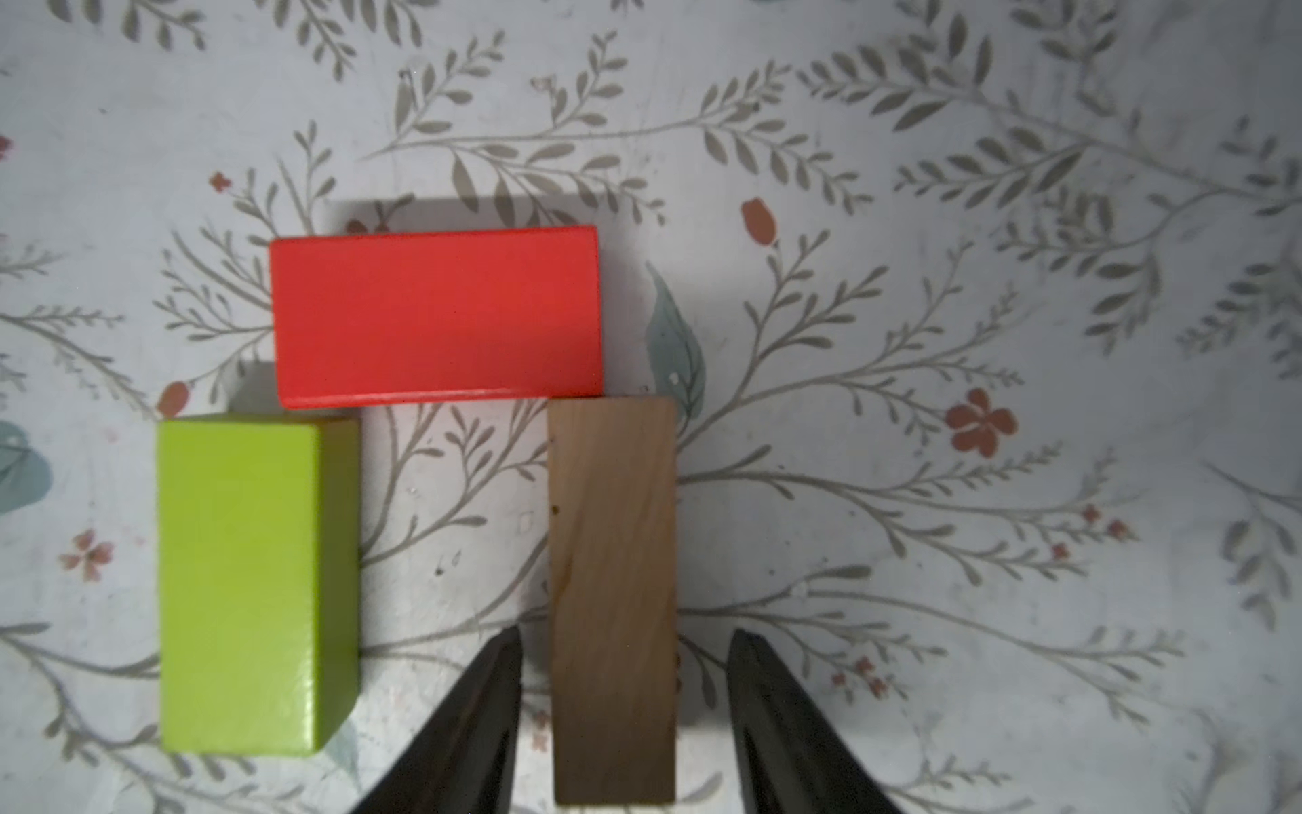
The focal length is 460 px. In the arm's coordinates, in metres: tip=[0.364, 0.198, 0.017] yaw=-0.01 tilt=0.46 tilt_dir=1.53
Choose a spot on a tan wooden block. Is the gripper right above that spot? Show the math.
Tan wooden block: pixel (614, 599)
Where the gripper would land: (635, 658)
Offset right in the picture ≈ -0.004 m
Offset up in the picture ≈ 0.015 m
Picture right, in the arm's axes = (cos(yaw), sin(yaw)) = (cos(-0.01), sin(-0.01)) = (1.000, -0.010)
Picture up, in the arm's axes = (-sin(yaw), cos(yaw)) = (0.010, 1.000)
Move = offset right × picture right + offset up × picture up = -0.004 × (1.000, -0.010) + 0.015 × (0.010, 1.000) = (-0.004, 0.015) m
New position = tip + move = (0.364, 0.198) + (-0.004, 0.015) = (0.360, 0.213) m
Length of the move = √((-0.004)² + 0.015²) = 0.016 m
Lined up (within 0.02 m)? 0.016 < 0.02, so yes
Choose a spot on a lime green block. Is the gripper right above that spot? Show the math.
Lime green block: pixel (246, 585)
Where the gripper would land: (635, 658)
Offset right in the picture ≈ -0.073 m
Offset up in the picture ≈ 0.016 m
Picture right, in the arm's axes = (cos(yaw), sin(yaw)) = (cos(-0.01), sin(-0.01)) = (1.000, -0.010)
Picture up, in the arm's axes = (-sin(yaw), cos(yaw)) = (0.010, 1.000)
Move = offset right × picture right + offset up × picture up = -0.073 × (1.000, -0.010) + 0.016 × (0.010, 1.000) = (-0.073, 0.017) m
New position = tip + move = (0.364, 0.198) + (-0.073, 0.017) = (0.291, 0.215) m
Length of the move = √((-0.073)² + 0.017²) = 0.075 m
Lined up (within 0.02 m)? 0.075 ≥ 0.02, so no
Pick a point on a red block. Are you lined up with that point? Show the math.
Red block: pixel (436, 317)
Where the gripper would land: (635, 658)
Offset right in the picture ≈ -0.037 m
Offset up in the picture ≈ 0.064 m
Picture right, in the arm's axes = (cos(yaw), sin(yaw)) = (cos(-0.01), sin(-0.01)) = (1.000, -0.010)
Picture up, in the arm's axes = (-sin(yaw), cos(yaw)) = (0.010, 1.000)
Move = offset right × picture right + offset up × picture up = -0.037 × (1.000, -0.010) + 0.064 × (0.010, 1.000) = (-0.036, 0.064) m
New position = tip + move = (0.364, 0.198) + (-0.036, 0.064) = (0.328, 0.262) m
Length of the move = √((-0.036)² + 0.064²) = 0.073 m
Lined up (within 0.02 m)? 0.073 ≥ 0.02, so no
